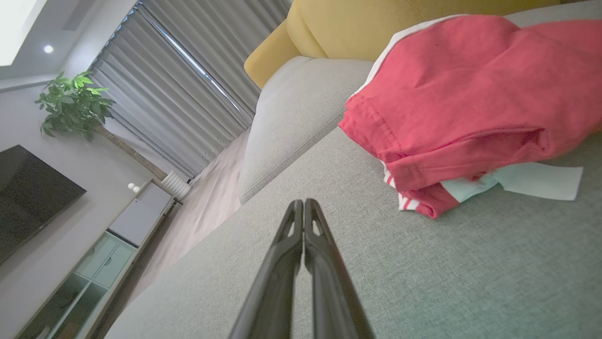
Pixel (66,101) is how far from pixel (469,54) (cm)? Answer: ~361.5 cm.
Give me the range from the camera to pixel (209,265). Measure in cm. Answer: ~35.4 cm.
Find the potted plant and give the pixel. Answer: (75,103)
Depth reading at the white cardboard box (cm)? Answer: Not in this picture.
